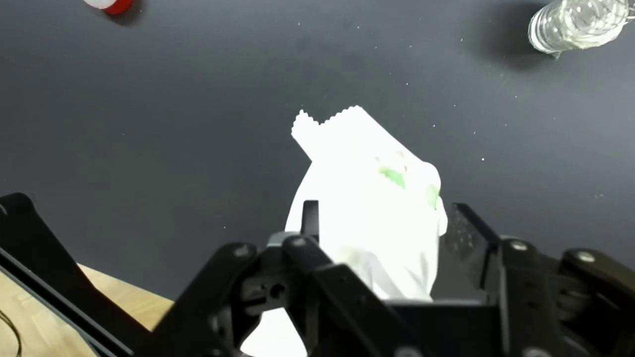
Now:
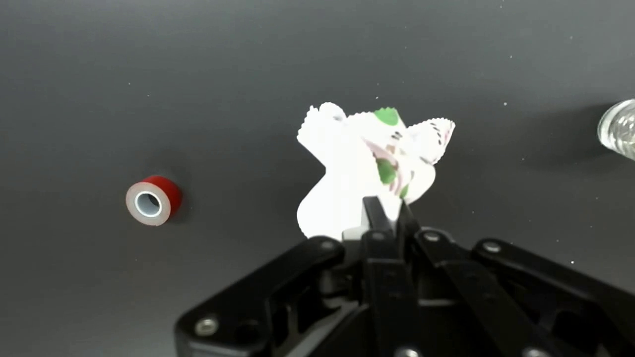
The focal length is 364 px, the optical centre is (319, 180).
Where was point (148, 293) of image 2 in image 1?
[60, 98]
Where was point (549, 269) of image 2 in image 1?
on the gripper
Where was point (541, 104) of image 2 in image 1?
out of view
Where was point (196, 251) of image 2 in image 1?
[127, 61]
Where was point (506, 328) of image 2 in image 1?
on the gripper
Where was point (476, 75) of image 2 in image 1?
out of view
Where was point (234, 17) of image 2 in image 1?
out of view
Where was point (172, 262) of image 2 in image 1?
[98, 67]
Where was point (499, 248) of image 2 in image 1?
on the gripper
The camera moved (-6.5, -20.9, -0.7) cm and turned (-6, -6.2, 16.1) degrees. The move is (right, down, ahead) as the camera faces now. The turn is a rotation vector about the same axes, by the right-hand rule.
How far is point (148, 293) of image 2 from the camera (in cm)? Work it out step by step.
Same point in image 1: (60, 98)
Lens distortion: small
With the camera's turn undone = (60, 98) rotated by (6, 6.2, -16.1) degrees = (94, 131)
Disparity in y = 131 - 293 = -162 px
Pixels from centre = 131 - 180 = -49 px
Depth = (focal length * move down - pixels from centre * move ahead) / disparity = (364 * (-20.9) - (-49) * (-0.7)) / (-162) = (-7607.6 - 34.3) / (-162) = -7641.9 / (-162) = 47.2 cm
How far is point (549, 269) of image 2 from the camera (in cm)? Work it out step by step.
Same point in image 1: it moves with the camera, so can't triangulate
Depth: about 10.9 cm
